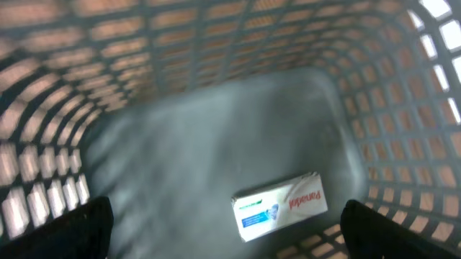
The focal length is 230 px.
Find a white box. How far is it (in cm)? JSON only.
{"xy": [287, 202], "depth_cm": 30.8}
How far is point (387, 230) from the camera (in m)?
0.075
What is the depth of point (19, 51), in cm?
13.8
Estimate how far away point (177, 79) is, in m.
0.246
